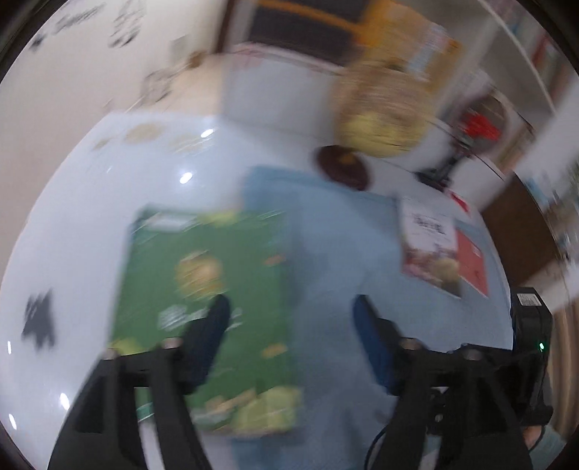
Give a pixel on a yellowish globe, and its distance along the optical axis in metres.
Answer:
(380,115), 0.276 metres

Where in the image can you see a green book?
(203, 305)

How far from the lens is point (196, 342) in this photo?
76 millimetres

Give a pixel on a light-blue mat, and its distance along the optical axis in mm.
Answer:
(328,251), 318 mm

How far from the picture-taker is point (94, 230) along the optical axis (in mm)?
232

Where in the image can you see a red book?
(473, 262)

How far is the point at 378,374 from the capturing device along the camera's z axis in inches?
2.93

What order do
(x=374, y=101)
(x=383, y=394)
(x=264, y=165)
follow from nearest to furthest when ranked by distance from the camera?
(x=383, y=394)
(x=374, y=101)
(x=264, y=165)

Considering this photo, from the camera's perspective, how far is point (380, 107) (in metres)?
0.27

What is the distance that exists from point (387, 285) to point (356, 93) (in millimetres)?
291

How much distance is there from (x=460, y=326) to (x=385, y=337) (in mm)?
395

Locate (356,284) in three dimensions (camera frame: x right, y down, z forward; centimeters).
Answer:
(9.3, 6.9, 30.0)

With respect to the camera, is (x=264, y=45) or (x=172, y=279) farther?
(x=264, y=45)

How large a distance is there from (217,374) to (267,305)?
81 millimetres

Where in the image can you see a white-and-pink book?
[428,247]

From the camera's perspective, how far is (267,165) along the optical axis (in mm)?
401

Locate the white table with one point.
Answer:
(88, 214)

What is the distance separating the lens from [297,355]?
22.4 cm

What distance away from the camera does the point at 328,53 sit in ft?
1.12

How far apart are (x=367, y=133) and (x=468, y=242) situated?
0.44m

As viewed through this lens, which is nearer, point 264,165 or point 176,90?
point 264,165

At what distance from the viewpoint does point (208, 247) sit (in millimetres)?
223

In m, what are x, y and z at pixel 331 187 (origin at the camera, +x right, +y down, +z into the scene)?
(0.077, -0.087, 0.405)
